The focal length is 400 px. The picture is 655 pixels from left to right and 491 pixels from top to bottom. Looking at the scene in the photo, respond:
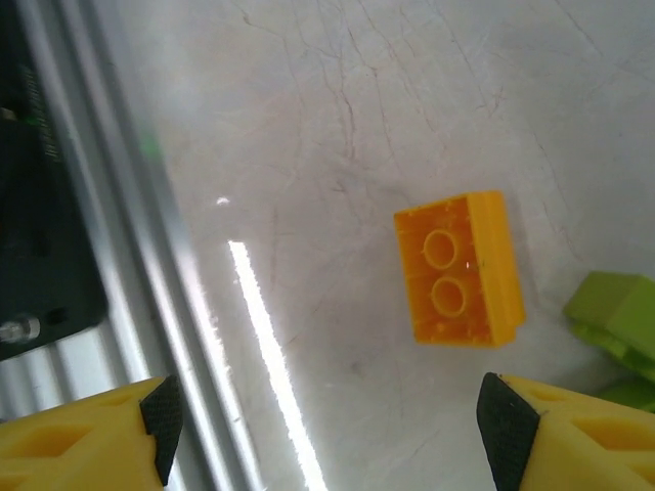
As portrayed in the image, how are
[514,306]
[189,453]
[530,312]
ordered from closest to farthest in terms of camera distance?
[514,306]
[530,312]
[189,453]

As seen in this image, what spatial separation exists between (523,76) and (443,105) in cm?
3.1

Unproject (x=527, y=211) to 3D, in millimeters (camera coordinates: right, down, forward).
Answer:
(78, -14, 152)

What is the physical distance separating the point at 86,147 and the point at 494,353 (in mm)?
197

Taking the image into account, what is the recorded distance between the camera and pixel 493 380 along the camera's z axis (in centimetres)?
8.6

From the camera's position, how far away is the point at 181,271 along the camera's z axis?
17.5cm

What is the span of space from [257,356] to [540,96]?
0.152 meters

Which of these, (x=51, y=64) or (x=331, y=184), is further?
(x=51, y=64)

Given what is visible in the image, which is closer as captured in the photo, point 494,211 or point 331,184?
point 494,211

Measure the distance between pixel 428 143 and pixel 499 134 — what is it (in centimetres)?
2.7

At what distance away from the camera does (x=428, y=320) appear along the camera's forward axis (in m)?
0.138

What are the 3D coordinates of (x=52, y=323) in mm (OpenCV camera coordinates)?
(-118, 34, 174)

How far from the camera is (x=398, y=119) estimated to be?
16.1cm

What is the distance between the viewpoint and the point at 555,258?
5.89 inches

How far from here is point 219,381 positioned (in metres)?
0.171

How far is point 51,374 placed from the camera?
184mm

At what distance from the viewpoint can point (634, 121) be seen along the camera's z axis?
0.479ft

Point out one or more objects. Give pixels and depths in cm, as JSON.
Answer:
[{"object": "orange brick", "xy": [461, 270], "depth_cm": 12.8}, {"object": "green brick", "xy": [614, 312], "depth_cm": 11.9}]
